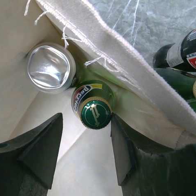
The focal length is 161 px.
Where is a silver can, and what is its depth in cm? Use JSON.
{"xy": [51, 67], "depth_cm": 16.8}
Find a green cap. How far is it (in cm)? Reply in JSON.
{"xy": [96, 112], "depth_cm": 13.0}
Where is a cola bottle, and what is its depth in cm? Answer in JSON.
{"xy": [190, 51], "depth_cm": 19.8}
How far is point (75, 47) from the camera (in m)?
0.198
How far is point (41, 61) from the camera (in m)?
0.168
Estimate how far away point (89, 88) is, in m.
0.195
